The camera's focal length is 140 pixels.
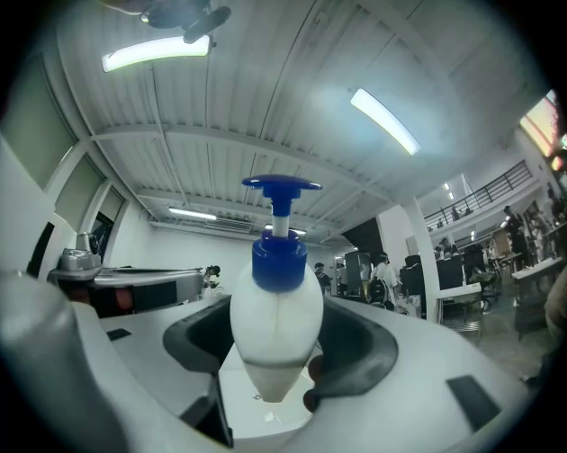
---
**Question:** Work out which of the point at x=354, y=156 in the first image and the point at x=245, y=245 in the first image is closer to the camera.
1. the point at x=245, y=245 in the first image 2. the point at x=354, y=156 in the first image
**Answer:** 2.

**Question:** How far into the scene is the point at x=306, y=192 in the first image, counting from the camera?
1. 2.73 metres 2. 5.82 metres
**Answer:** 1.

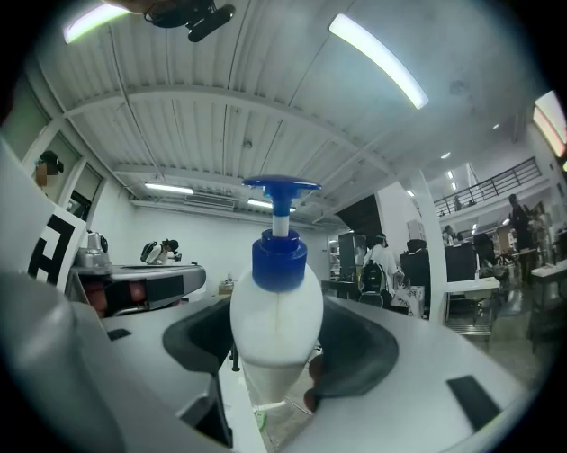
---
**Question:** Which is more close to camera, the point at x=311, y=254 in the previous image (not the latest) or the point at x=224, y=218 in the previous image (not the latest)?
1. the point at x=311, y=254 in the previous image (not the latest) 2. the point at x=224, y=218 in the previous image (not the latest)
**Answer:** 2.

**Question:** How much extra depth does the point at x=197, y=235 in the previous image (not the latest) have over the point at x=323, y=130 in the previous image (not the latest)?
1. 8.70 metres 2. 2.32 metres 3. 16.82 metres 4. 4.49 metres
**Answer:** 2.

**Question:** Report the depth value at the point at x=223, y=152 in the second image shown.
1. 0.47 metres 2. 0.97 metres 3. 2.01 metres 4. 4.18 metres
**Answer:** 3.

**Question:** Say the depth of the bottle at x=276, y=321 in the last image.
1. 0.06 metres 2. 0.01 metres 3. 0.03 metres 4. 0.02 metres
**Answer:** 1.

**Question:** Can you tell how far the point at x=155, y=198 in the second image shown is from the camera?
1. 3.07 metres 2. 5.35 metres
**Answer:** 1.

